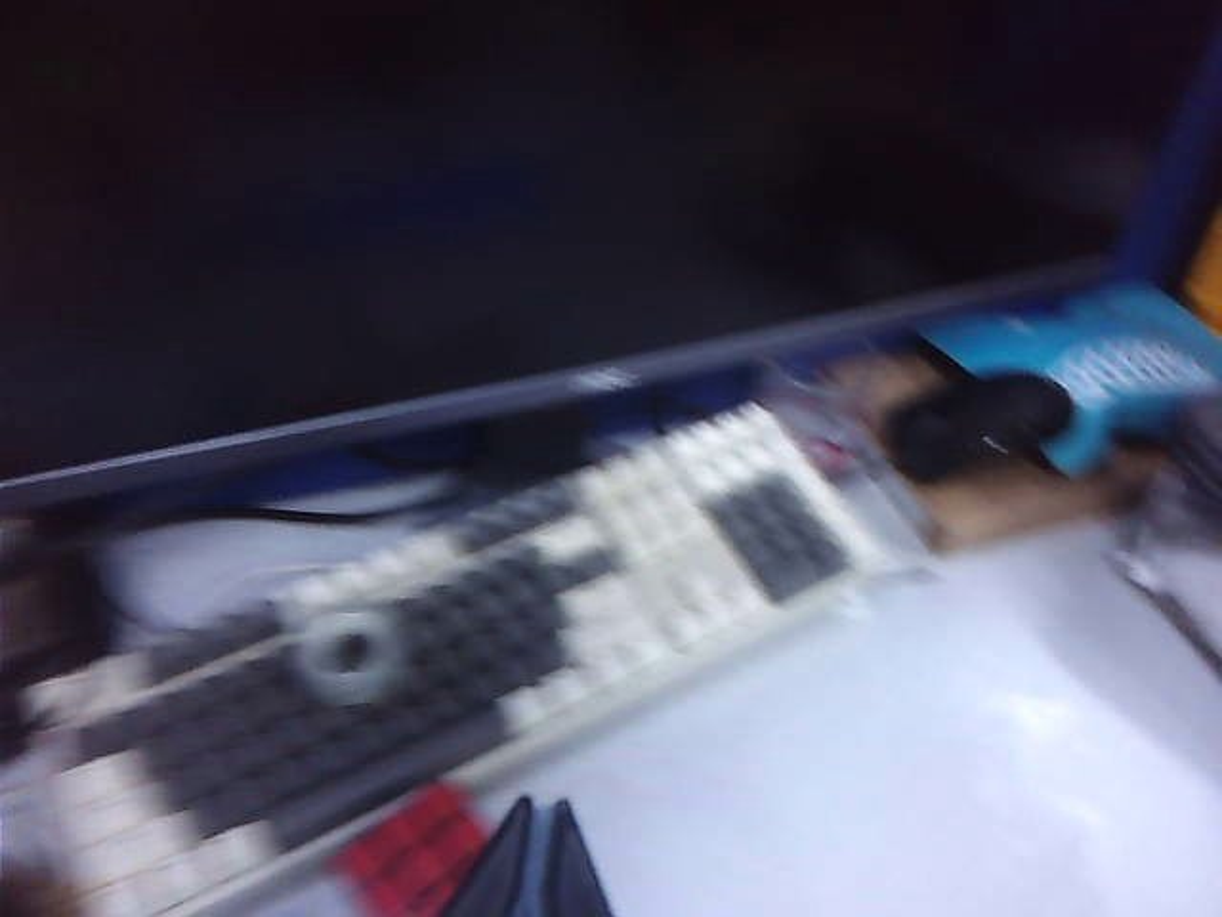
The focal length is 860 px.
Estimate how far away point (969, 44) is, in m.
0.359
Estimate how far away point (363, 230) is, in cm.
32.1
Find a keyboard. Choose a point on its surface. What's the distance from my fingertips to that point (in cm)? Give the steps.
Where the fingertips would meet: at (542, 808), depth ≈ 9.5 cm
Keyboard: at (226, 753), depth ≈ 42.2 cm
Forward = object depth − fingertip depth = 42.2 − 9.5 = 32.7 cm
Right of the fingertips ≈ -18.5 cm
Down from the fingertips ≈ 10.4 cm
Total distance = √(forward² + right² + down²) = √(32.7² + (-18.5)² + 10.4²) = 39.0 cm
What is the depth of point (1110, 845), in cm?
42.6
